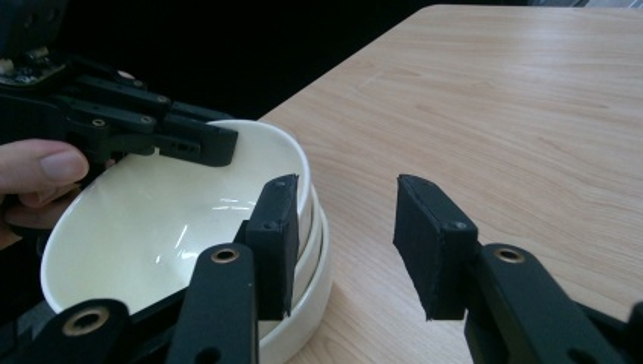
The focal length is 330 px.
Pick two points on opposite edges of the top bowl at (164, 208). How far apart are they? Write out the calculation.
Physical size ≈ 11.7 cm
Edge pixels: (41, 271), (307, 162)
Apparent size = sqrt((307 - 41)^2 + (271 - 162)^2) = 287 px
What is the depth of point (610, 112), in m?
0.26
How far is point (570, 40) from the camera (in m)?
0.35
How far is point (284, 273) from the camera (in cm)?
7.4
